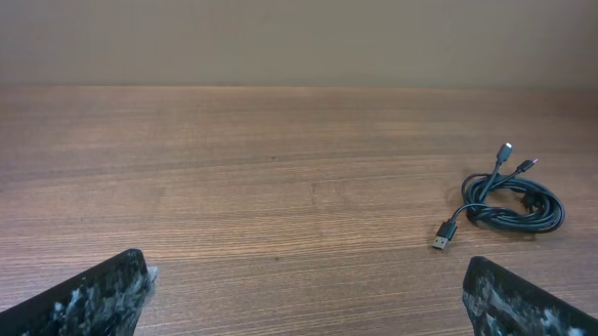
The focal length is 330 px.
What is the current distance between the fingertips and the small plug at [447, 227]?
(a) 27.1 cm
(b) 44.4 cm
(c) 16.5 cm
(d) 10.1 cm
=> (a)
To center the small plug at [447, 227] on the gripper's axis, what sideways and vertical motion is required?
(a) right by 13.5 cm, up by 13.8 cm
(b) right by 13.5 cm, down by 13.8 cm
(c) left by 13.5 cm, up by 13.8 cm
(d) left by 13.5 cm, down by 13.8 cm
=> (b)
